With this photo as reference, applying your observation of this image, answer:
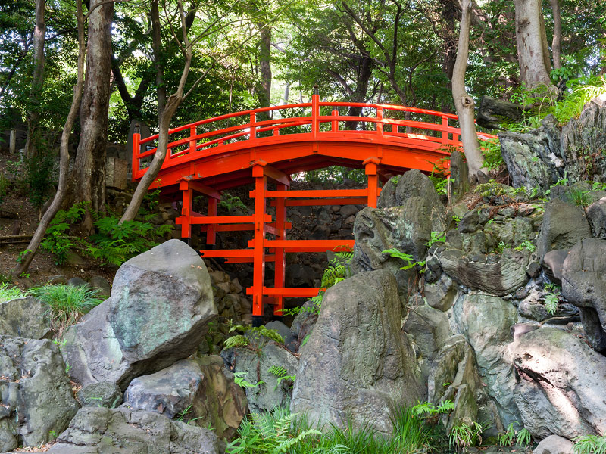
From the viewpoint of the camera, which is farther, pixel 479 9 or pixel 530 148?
pixel 479 9

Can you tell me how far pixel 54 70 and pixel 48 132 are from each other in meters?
4.54

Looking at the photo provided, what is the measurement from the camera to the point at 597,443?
4750 mm

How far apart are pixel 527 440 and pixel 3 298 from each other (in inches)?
248

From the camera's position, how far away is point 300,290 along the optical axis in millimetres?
11648

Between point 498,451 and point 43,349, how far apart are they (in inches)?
185

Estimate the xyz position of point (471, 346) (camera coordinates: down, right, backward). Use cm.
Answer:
(138, 194, -626)

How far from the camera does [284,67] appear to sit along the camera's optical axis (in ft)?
68.2

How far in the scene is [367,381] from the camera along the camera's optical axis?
579 cm

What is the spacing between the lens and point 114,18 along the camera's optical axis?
16484 millimetres

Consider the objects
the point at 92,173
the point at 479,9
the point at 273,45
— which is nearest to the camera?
the point at 92,173

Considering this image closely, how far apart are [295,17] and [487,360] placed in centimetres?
1408

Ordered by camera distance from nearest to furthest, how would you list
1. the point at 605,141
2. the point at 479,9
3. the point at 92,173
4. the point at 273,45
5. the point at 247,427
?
1. the point at 247,427
2. the point at 605,141
3. the point at 92,173
4. the point at 479,9
5. the point at 273,45

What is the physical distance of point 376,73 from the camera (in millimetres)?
19594

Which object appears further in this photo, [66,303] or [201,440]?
[66,303]

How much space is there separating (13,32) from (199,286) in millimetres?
14515

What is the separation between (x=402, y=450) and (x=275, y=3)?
45.4ft

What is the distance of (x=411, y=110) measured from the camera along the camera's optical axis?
1212 cm

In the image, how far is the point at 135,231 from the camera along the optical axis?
36.9ft

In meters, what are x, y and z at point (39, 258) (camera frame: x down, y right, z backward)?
(0.62, -5.20, -10.74)

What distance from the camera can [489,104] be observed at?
9500 millimetres

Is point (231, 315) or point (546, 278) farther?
point (231, 315)

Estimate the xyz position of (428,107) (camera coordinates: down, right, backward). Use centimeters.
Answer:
(-411, 429, -1861)
